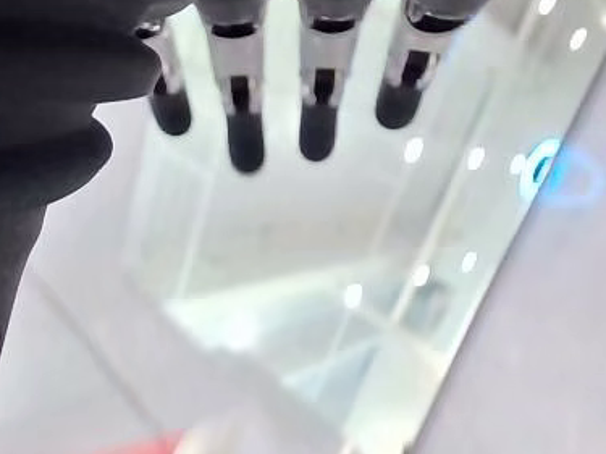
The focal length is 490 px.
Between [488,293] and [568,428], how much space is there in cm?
13.6

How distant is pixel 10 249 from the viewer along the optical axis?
0.214 feet

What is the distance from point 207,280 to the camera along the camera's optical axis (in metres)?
0.832

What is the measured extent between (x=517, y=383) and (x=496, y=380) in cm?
2.1

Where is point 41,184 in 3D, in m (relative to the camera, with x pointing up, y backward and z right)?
(0.005, -0.061, -0.033)

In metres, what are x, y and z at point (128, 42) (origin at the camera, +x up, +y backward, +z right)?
(0.024, -0.061, -0.022)

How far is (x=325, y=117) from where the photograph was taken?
0.172 metres

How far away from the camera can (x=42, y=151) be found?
2.38 inches

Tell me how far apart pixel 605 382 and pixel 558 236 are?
13.1 centimetres

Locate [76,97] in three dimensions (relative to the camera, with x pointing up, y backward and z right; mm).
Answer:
(16, -59, -28)

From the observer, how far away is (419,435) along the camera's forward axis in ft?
1.936

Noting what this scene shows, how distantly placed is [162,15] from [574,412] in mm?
528

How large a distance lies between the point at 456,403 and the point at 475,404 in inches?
0.86

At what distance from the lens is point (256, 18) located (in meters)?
0.110

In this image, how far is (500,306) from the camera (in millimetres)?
508

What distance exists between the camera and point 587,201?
0.445 m

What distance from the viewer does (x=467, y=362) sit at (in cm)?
54.0
